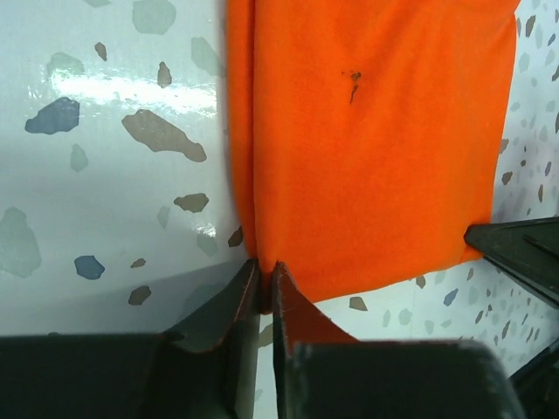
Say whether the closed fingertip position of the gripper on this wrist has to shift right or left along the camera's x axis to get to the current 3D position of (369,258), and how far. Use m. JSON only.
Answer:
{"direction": "right", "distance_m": 0.053}

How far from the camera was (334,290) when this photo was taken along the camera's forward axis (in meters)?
0.172

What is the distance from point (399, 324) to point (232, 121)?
0.173m

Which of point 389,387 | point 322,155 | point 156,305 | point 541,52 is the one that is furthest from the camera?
point 541,52

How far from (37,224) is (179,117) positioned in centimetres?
5.8

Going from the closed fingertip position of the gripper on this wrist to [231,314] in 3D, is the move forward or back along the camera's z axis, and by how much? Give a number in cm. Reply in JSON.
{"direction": "back", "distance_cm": 6.1}

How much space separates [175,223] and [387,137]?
0.384ft

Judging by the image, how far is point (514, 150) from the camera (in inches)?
11.20

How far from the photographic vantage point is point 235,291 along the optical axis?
4.12 inches

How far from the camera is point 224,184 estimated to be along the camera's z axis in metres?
0.138

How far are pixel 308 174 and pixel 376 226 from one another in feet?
0.178

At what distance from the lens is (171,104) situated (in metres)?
0.122

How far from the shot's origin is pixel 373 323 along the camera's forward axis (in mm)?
210

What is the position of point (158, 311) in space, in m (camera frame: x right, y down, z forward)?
(-0.049, 0.038, 0.131)

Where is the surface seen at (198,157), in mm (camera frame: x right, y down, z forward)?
(-33, -21, 130)

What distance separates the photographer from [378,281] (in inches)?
7.51

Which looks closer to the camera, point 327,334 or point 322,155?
point 327,334

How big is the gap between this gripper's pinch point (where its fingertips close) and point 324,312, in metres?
0.054

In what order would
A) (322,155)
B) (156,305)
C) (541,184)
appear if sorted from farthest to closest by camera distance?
(541,184), (322,155), (156,305)

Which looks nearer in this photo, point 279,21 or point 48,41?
point 48,41

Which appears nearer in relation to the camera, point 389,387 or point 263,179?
point 389,387

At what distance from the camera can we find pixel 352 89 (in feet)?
0.533

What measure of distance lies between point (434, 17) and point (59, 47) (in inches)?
7.12

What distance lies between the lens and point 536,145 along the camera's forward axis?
31.0 centimetres

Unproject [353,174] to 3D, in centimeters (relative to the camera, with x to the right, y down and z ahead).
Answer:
(3.4, -1.9, 17.0)

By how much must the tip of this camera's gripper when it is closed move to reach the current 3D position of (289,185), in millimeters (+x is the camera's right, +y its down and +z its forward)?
(10, -36, 1)

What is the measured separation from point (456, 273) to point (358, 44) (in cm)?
18.8
